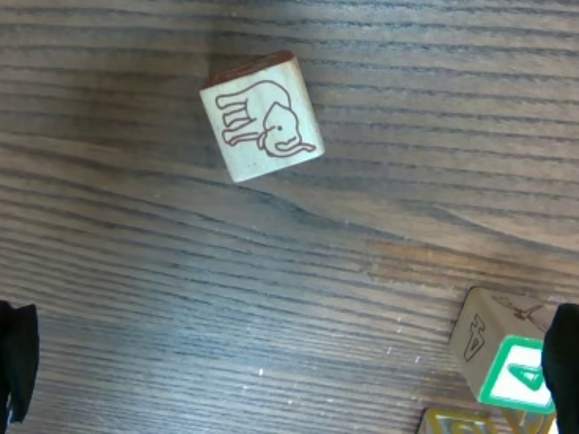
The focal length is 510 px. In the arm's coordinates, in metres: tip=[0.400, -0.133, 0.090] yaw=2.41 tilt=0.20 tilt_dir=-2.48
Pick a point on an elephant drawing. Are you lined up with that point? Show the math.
Elephant drawing: at (271, 129)
Where the gripper would land: (259, 178)
Gap right in the picture ≈ 0.003 m
Gap up in the picture ≈ 0.025 m
Picture right, in the arm's axes = (cos(yaw), sin(yaw)) = (cos(2.41), sin(2.41)) = (-0.744, 0.668)
Picture up, in the arm's axes = (-sin(yaw), cos(yaw)) = (-0.668, -0.744)
Move = gap right · picture right + gap up · picture up = 0.003 · (-0.744, 0.668) + 0.025 · (-0.668, -0.744) = (-0.019, -0.017) m
Target = tip + move = (0.400, -0.133) + (-0.019, -0.017) = (0.381, -0.150) m
Length of the move = √((-0.019)² + (-0.017)²) = 0.025 m
Lined up (within 0.02 m)? 0.025 ≥ 0.02, so no
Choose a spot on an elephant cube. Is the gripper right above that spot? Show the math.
Elephant cube: at (257, 102)
Where the gripper would land: (259, 178)
Gap right in the picture ≈ -0.002 m
Gap up in the picture ≈ 0.033 m
Picture right, in the arm's axes = (cos(yaw), sin(yaw)) = (cos(2.41), sin(2.41)) = (-0.744, 0.668)
Picture up, in the arm's axes = (-sin(yaw), cos(yaw)) = (-0.668, -0.744)
Move = gap right · picture right + gap up · picture up = -0.002 · (-0.744, 0.668) + 0.033 · (-0.668, -0.744) = (-0.021, -0.026) m
Target = tip + move = (0.400, -0.133) + (-0.021, -0.026) = (0.379, -0.159) m
Length of the move = √((-0.021)² + (-0.026)²) = 0.033 m
Lined up (within 0.02 m)? 0.033 ≥ 0.02, so no
